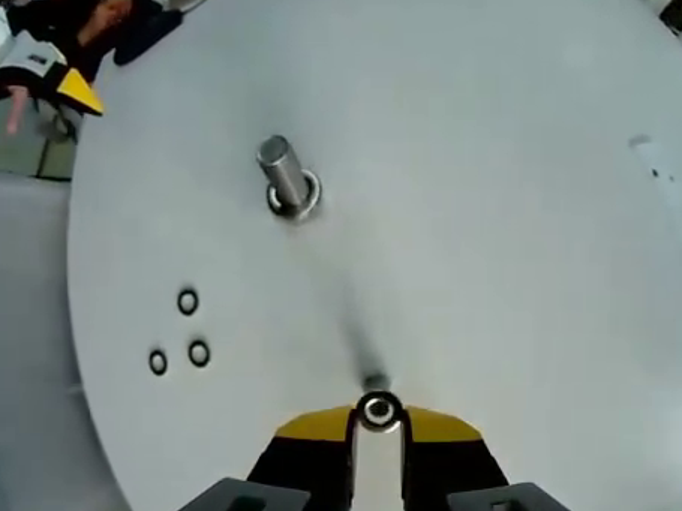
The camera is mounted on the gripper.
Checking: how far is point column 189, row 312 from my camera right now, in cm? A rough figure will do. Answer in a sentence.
The camera's distance to point column 189, row 312 comes out to 20 centimetres.
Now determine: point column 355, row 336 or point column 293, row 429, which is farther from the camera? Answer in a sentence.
From the camera's viewpoint, the farther of point column 355, row 336 and point column 293, row 429 is point column 355, row 336.
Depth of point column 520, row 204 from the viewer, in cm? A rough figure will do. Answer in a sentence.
The camera sees point column 520, row 204 at a depth of 20 centimetres.
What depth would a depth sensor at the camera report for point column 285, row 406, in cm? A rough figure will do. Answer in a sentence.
Along the camera's viewing axis, point column 285, row 406 is 18 centimetres out.
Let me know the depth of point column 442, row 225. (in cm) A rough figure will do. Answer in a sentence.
In this image, the depth of point column 442, row 225 is roughly 20 centimetres.
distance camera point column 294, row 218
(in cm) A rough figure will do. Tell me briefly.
The depth of point column 294, row 218 is 20 centimetres.
